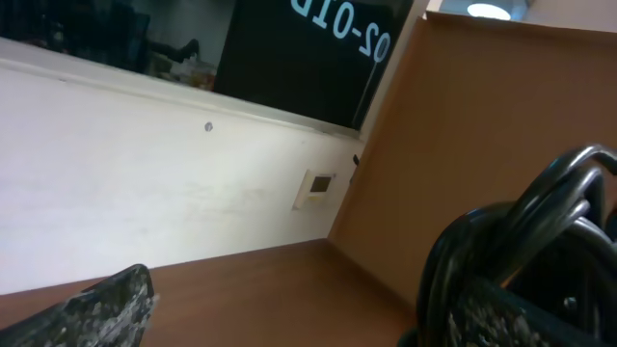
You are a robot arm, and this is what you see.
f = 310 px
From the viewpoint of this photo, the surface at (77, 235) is 21 inches away.
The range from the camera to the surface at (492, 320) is 3 inches.
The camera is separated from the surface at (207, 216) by 28 inches.
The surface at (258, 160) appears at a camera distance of 30 inches.
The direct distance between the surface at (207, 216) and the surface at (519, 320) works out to 28 inches.
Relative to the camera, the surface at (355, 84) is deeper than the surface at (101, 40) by 19 inches.
